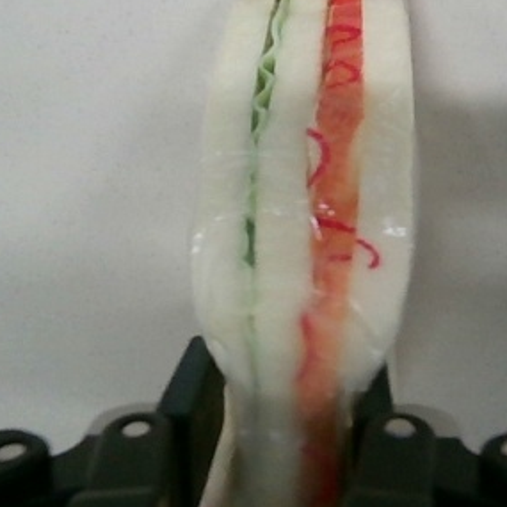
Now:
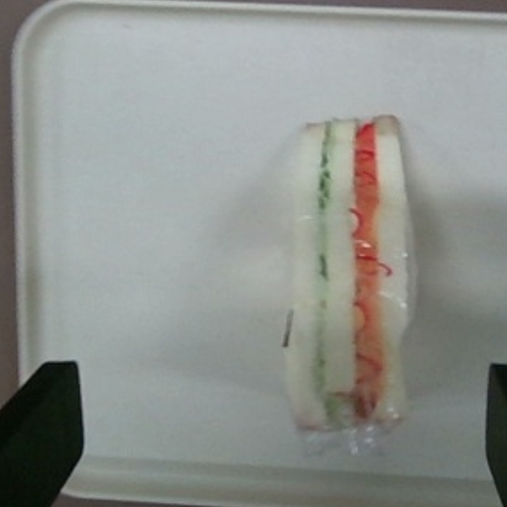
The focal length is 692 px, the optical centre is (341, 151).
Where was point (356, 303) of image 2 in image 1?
[303, 320]
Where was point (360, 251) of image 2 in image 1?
[320, 215]
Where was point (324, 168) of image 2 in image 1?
[267, 56]
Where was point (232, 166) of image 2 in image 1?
[121, 59]
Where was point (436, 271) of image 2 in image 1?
[471, 237]
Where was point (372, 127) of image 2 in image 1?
out of view
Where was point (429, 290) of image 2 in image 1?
[458, 269]
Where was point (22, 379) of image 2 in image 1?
out of view
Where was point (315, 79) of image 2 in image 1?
out of view
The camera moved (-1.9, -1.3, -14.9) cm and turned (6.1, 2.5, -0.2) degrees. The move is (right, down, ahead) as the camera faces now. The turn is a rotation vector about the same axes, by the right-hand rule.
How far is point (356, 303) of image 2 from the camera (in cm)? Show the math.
Match in image 1: (303, 320)
Lens distortion: small
Without the rotation = (303, 320) rotated by (-6.1, -2.5, 0.2) degrees = (270, 401)
Shift in y = 401 - 303 = 98 px
Pixels from centre = 401 - 151 = 250 px
Depth = (focal length × move down - pixels from centre × move ahead) / shift = (692 × (-1.3) - 250 × (-14.9)) / 98 = (-899.6 - (-3725)) / 98 = 2825.4 / 98 = 28.8 cm
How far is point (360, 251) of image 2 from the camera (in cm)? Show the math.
Match in image 1: (320, 215)
Lens distortion: small
Without the rotation = (320, 215) rotated by (-6.1, -2.5, 0.2) degrees = (289, 290)
Shift in x = 289 - 360 = -71 px
Pixels from centre = 289 - 341 = -52 px
Depth = (focal length × move right - pixels from centre × move ahead) / shift = (692 × (-1.9) - (-52) × (-14.9)) / (-71) = (-1314.8 - 774.8) / (-71) = -2089.6 / (-71) = 29.4 cm
